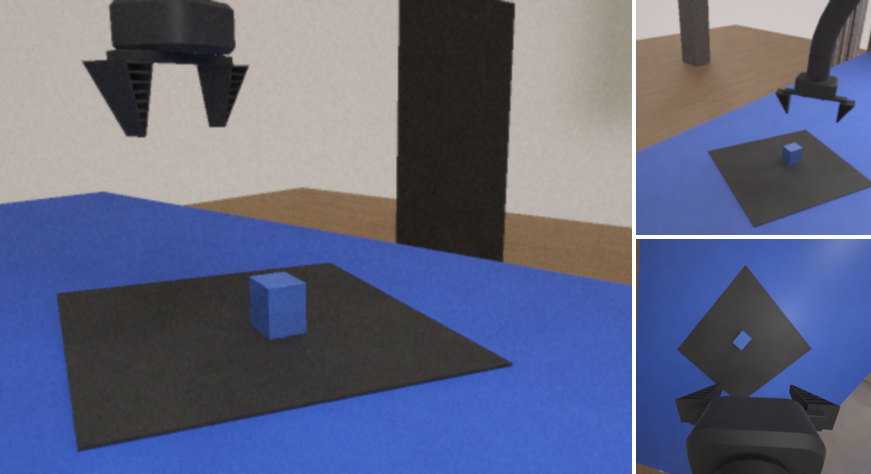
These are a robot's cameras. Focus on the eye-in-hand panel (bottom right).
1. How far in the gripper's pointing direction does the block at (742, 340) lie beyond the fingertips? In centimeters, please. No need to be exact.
Looking down the gripper's axis, the fingertips are behind the block at (742, 340) by 11 centimeters.
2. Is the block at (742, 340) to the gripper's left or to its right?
The block at (742, 340) is positioned to the gripper's left.
